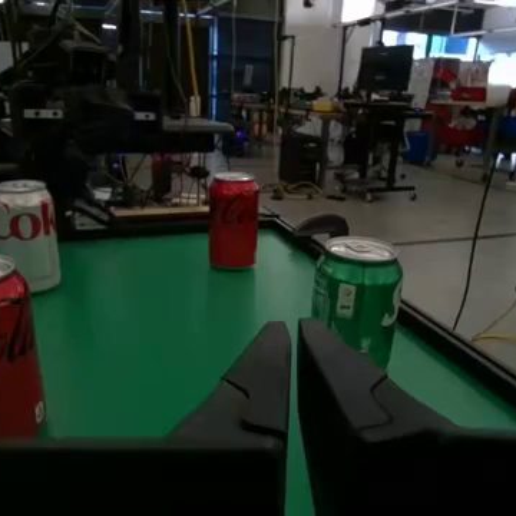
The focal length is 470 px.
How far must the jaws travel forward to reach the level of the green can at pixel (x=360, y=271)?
That'd be 21.1 cm.
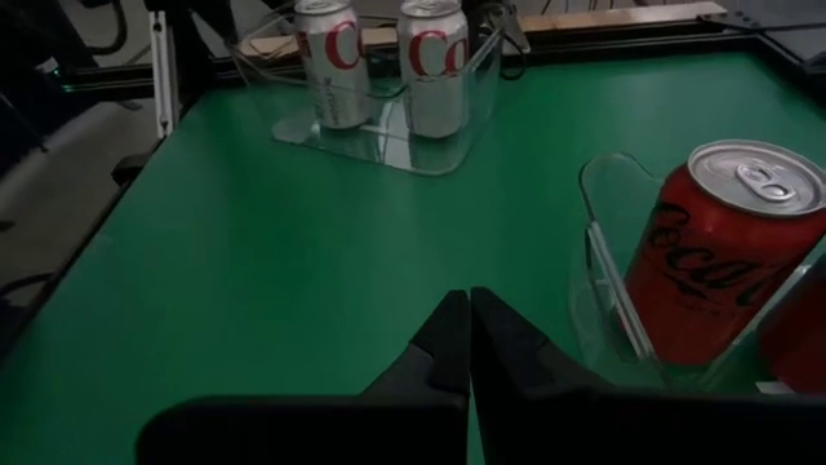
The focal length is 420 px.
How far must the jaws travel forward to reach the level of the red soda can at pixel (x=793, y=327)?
That'd be 9.7 cm.
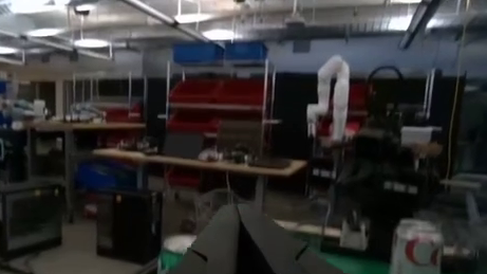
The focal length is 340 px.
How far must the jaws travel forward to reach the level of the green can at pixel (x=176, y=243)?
That'd be 25.3 cm.
